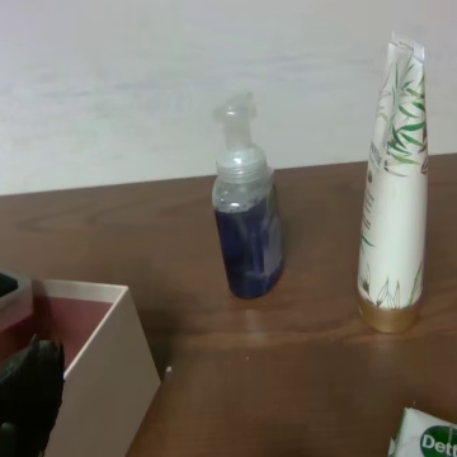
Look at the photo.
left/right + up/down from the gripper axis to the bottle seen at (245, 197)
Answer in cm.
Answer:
The sideways and vertical offset from the gripper's axis to the bottle seen at (245, 197) is 1.5 centimeters to the left and 4.3 centimeters down.
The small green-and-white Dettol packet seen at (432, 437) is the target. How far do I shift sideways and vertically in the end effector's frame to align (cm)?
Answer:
Move 8.9 centimeters to the right and 12.0 centimeters down.
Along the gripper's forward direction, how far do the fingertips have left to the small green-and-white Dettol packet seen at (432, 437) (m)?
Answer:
Roughly 0.079 meters.
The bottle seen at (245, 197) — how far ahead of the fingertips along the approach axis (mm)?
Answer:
235 millimeters ahead.
